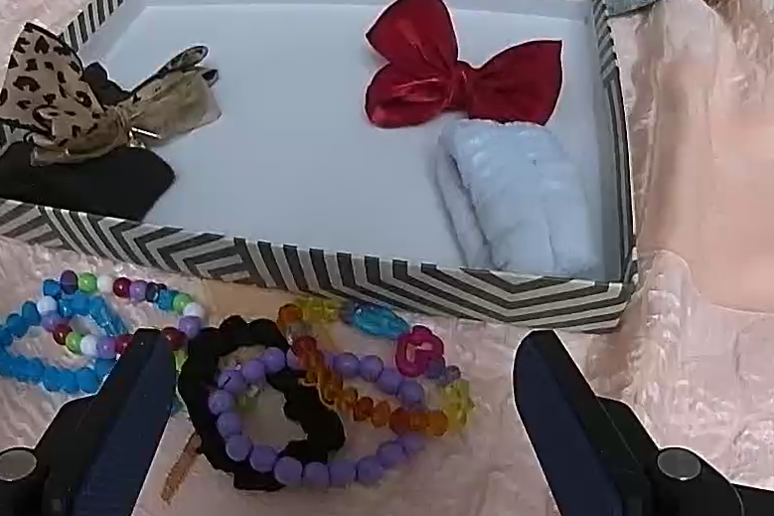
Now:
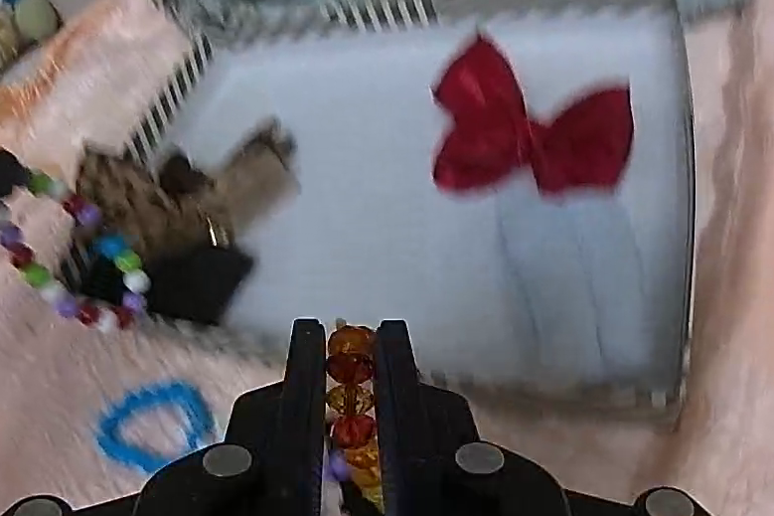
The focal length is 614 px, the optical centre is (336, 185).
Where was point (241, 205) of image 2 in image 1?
[161, 120]
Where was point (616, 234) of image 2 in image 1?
[557, 164]
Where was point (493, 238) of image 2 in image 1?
[423, 163]
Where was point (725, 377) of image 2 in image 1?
[663, 281]
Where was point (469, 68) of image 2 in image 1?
[407, 16]
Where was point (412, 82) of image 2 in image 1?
[342, 29]
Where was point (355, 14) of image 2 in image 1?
out of view
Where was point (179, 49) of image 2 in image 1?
out of view
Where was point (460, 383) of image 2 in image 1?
[420, 271]
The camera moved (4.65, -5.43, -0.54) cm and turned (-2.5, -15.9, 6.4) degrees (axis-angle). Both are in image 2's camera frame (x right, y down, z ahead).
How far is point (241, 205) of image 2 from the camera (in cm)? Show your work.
Match in image 1: (161, 120)
Lens distortion: small
Corrected for the turn = (161, 120) rotated by (2.5, 15.9, -6.4) degrees = (328, 106)
Shift in y = 106 − 205 = -99 px
Pixels from centre = 106 − 185 = -79 px
Depth = (focal length × move down − pixels from centre × move ahead) ÷ shift = (614 × (-5.43) − (-79) × (-0.54)) ÷ (-99) = (-3334.02 − 42.66) ÷ (-99) = -3376.68 ÷ (-99) = 34.1 cm
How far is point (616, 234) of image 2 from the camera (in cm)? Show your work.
Match in image 1: (557, 164)
Lens distortion: too large to triangulate
Depth by eye ≈ 20.9 cm
